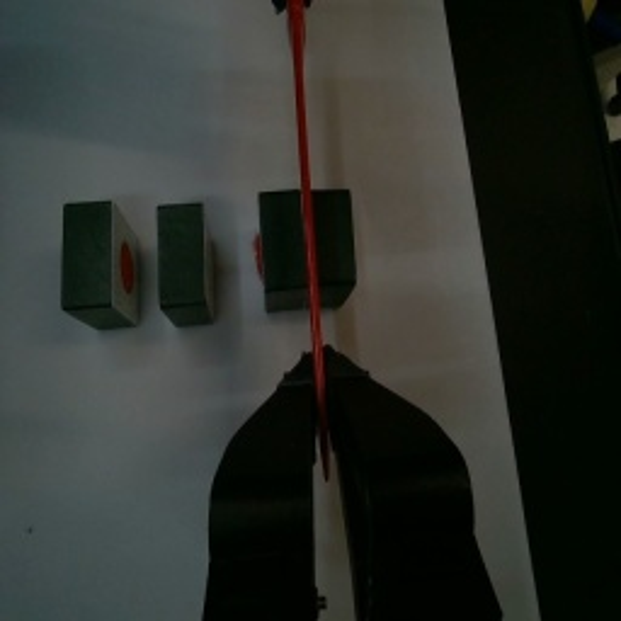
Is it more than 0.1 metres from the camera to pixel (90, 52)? yes
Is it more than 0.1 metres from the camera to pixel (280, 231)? yes
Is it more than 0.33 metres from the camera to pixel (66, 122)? no
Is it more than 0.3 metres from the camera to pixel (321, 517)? no
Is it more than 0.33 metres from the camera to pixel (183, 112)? no
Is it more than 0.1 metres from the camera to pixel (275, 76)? yes
